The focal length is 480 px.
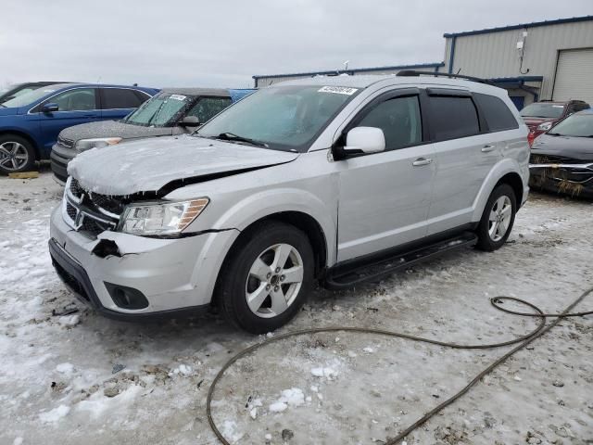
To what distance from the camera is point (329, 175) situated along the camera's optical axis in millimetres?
3398

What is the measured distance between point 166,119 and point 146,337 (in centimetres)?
478

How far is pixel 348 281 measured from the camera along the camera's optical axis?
3.65 meters

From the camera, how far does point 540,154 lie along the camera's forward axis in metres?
8.50

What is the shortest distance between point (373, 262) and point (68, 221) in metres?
2.30

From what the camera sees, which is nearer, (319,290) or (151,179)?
(151,179)

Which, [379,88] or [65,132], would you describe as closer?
[379,88]

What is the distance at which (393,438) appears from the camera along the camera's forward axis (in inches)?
94.7

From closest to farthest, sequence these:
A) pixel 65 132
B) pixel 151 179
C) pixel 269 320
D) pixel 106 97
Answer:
pixel 151 179
pixel 269 320
pixel 65 132
pixel 106 97

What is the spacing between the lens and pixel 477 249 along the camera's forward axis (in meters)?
5.36

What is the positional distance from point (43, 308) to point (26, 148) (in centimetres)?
654

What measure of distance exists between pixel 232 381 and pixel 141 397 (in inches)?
20.0

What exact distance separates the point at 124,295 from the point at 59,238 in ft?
2.59

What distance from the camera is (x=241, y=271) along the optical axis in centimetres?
302

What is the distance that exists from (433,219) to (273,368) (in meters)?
2.15

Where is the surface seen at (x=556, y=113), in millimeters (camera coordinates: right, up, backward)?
(6806, 2851, -12688)

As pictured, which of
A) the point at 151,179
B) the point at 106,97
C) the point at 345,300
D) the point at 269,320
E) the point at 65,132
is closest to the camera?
the point at 151,179

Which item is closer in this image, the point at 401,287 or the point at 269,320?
the point at 269,320

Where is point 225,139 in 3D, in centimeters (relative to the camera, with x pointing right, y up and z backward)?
(-56, 66, -383)

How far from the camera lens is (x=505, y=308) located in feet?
12.9

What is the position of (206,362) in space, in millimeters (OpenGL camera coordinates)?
(-564, -877, -3025)

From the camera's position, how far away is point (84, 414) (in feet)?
8.29

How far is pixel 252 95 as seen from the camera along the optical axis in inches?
179
